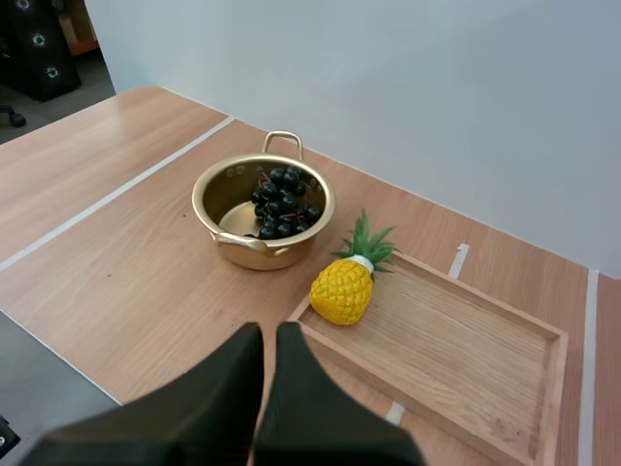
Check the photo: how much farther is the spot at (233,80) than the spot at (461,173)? ~4.3 in
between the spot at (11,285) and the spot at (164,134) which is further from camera the spot at (164,134)
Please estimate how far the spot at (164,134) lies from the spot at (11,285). ~12.9 in
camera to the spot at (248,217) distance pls ~19.7 in
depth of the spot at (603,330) ~17.3 in
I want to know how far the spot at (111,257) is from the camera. ~17.5 in
